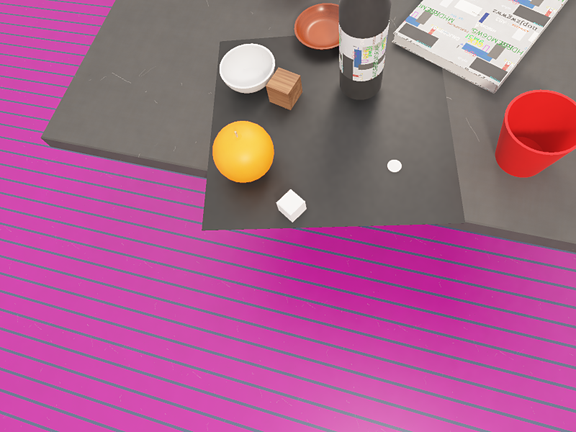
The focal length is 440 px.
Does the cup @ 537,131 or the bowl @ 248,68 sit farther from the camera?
the bowl
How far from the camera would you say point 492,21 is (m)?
about 0.624 metres
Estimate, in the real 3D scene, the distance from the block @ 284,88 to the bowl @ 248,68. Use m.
about 0.097 metres
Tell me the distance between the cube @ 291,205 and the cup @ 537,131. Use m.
about 0.322 metres
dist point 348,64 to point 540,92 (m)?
about 0.228 metres
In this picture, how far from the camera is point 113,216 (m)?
about 1.327 metres
